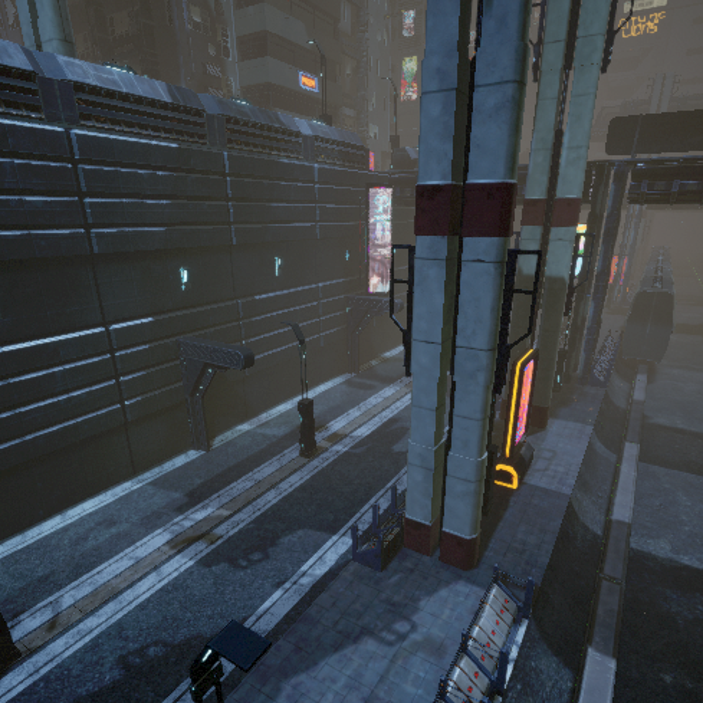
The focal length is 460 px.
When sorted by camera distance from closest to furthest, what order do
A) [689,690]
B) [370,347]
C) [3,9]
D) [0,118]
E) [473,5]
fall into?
[689,690] < [0,118] < [370,347] < [3,9] < [473,5]

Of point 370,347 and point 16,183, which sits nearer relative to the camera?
point 16,183

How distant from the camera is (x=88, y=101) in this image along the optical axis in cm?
1558

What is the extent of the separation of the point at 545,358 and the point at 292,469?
12.2m

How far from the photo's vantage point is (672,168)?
872 inches

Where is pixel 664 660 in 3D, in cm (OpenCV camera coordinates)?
(803, 793, 1087)

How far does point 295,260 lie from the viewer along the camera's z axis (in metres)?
24.3

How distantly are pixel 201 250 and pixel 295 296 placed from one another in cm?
603

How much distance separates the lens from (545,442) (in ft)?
65.9

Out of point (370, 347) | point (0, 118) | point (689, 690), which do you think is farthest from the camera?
point (370, 347)

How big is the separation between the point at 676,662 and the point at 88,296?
66.2 feet

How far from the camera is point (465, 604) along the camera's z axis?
37.7 feet

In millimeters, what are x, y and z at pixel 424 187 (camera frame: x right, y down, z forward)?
(1675, -3648, 10642)

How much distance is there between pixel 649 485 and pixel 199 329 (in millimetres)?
20054

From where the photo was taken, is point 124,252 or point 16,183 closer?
point 16,183

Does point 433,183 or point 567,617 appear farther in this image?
point 567,617

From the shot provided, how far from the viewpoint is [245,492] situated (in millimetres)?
16666

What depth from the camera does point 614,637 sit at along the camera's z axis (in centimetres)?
1077

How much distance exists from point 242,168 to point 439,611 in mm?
18275

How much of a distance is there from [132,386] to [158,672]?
10.1 m

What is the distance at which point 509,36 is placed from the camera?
9147 mm

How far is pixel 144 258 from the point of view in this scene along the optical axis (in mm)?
17308

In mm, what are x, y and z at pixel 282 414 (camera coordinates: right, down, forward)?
(-3478, 3303, 23393)
